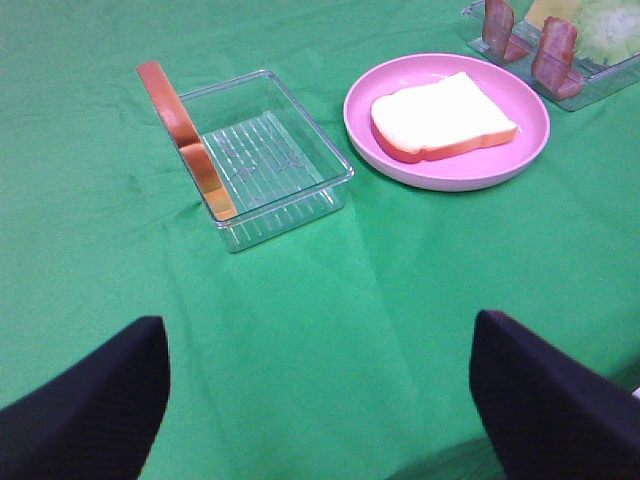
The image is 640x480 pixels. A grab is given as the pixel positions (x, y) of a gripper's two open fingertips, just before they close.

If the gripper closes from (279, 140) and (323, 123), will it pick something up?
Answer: Yes

